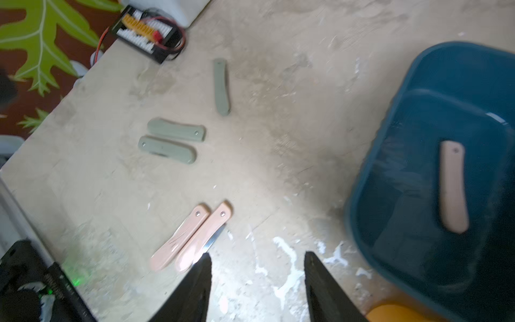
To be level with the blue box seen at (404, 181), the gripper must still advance 12.8 centimetres.
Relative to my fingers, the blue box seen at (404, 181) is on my right.
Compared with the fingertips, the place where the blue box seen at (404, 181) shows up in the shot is higher.
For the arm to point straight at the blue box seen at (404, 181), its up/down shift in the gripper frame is 3.4 centimetres down.
